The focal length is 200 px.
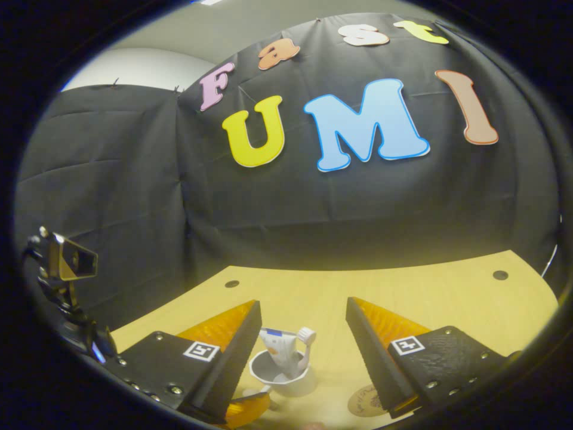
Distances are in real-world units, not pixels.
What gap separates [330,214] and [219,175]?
1.850ft

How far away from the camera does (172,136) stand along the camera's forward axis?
3.132 feet

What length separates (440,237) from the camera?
0.432 metres

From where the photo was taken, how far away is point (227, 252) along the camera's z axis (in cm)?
92.1

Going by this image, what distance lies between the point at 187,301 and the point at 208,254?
55.8 cm

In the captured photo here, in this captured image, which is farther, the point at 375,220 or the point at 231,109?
the point at 231,109

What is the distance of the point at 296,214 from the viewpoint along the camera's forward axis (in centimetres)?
68.7

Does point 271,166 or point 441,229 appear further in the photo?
point 271,166

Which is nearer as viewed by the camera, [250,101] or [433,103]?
[433,103]

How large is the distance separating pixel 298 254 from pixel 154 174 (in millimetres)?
916

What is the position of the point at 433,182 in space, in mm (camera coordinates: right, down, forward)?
(408, -108, 413)

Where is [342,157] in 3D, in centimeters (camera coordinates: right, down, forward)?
(17.6, -20.9, 56.5)

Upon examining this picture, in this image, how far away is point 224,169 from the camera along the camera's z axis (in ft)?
2.744

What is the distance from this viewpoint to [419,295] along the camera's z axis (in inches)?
13.02

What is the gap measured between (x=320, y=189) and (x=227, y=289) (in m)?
0.463

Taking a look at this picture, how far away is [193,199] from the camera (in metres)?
0.977

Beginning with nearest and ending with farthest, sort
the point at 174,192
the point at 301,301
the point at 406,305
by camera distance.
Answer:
1. the point at 406,305
2. the point at 301,301
3. the point at 174,192

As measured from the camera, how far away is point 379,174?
1.654 feet

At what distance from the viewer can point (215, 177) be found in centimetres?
87.4

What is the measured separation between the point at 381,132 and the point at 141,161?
115.9 cm

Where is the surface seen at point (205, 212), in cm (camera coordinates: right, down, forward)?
(-42.9, -1.5, 94.6)

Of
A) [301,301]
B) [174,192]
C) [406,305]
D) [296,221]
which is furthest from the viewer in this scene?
[174,192]

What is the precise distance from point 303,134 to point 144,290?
1.103 metres
